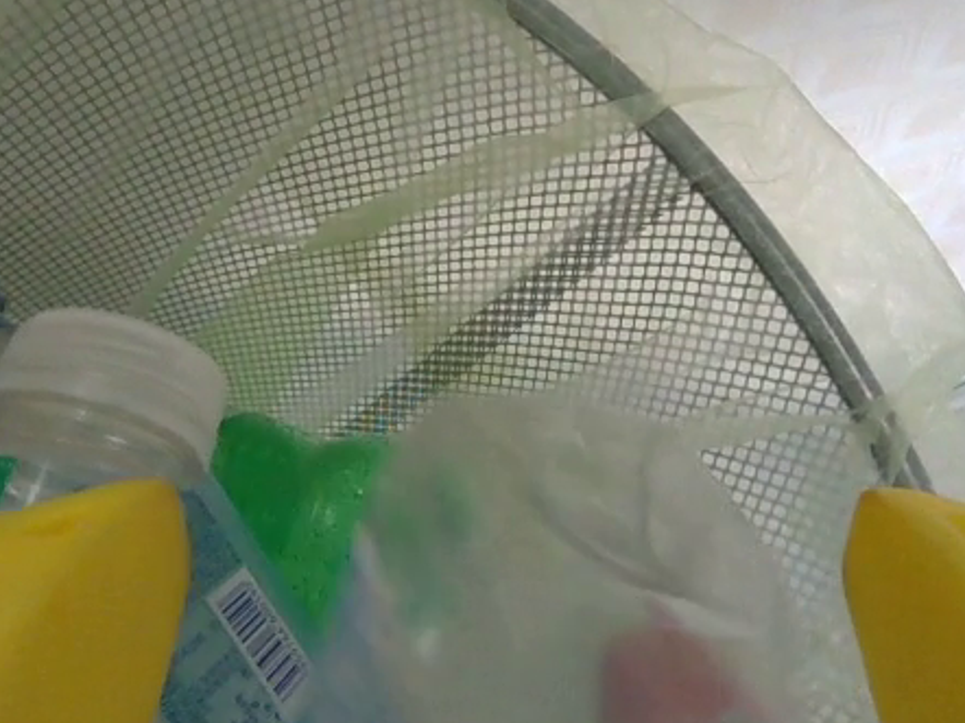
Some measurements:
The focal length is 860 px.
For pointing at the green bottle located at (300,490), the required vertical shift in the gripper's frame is down.
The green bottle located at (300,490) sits 0.14 meters from the gripper's fingertips.
